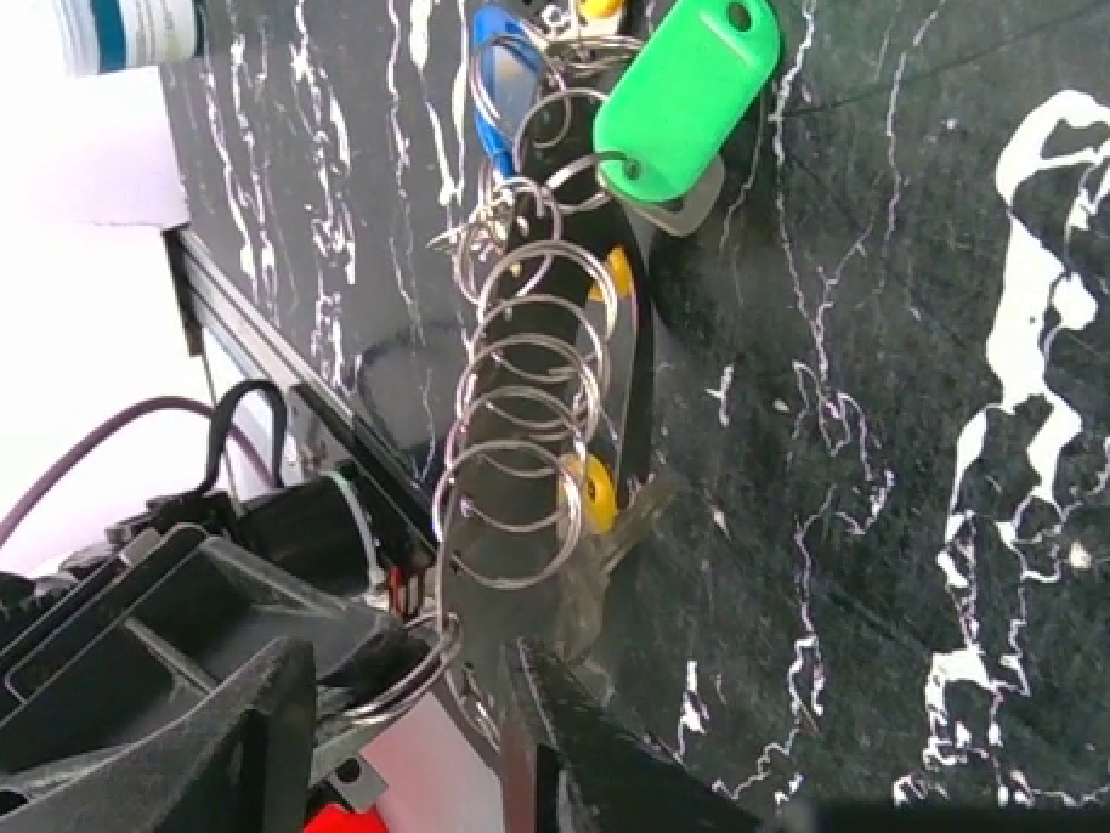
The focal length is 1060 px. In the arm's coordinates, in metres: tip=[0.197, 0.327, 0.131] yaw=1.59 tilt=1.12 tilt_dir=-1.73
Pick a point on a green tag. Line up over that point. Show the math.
Green tag: at (700, 71)
Going straight down, the gripper lands at: (978, 444)
Gap right in the image ≈ -0.071 m
Gap up in the image ≈ 0.047 m
Image right, in the arm's axes = (cos(yaw), sin(yaw)) = (cos(1.59), sin(1.59)) = (-0.019, 1.000)
Image up, in the arm's axes = (-sin(yaw), cos(yaw)) = (-1.000, -0.019)
Move = gap right · image right + gap up · image up = -0.071 · (-0.019, 1.000) + 0.047 · (-1.000, -0.019) = (-0.046, -0.072) m
Goal = tip + move = (0.197, 0.327) + (-0.046, -0.072) = (0.151, 0.255) m
Length of the move = √((-0.046)² + (-0.072)²) = 0.085 m
Lined up before the move (within 0.02 m)? 0.085 ≥ 0.02, so no
